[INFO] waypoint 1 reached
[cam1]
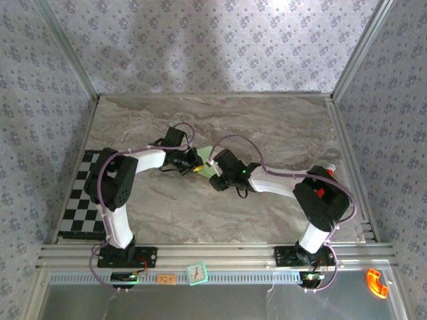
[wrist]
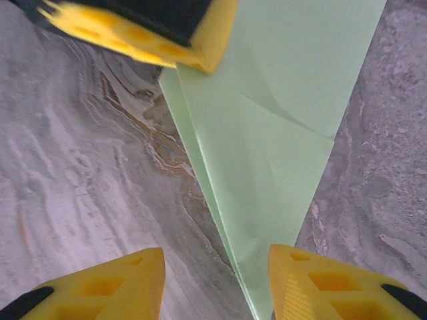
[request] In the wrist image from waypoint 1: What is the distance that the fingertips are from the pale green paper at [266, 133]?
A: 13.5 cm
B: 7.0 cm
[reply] B
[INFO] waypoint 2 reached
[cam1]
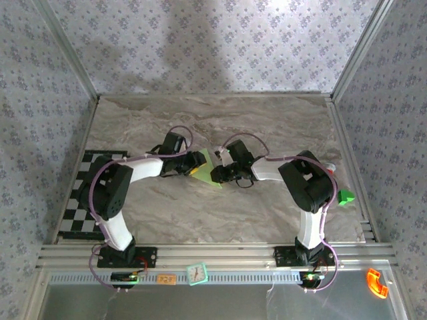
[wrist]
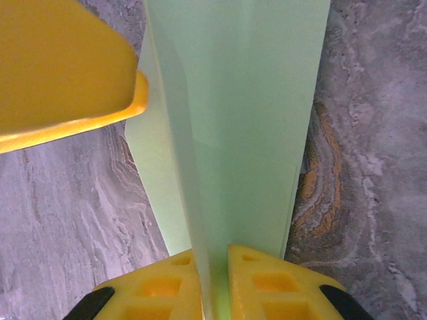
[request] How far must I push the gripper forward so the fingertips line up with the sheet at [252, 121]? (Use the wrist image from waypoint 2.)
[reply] 1.8 cm.
